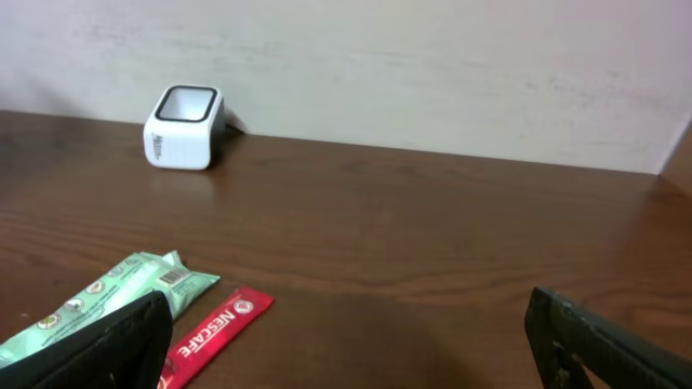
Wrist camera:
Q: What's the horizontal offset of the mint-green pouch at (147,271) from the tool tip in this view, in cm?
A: About 16 cm left.
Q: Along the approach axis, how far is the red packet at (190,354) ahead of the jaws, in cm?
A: 10 cm or so.
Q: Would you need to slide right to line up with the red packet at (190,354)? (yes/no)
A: No
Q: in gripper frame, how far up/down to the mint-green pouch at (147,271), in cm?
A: It's 11 cm down.
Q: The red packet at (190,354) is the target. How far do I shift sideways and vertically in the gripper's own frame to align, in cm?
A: Shift 11 cm left and 14 cm down.
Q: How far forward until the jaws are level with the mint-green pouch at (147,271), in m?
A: About 0.16 m.
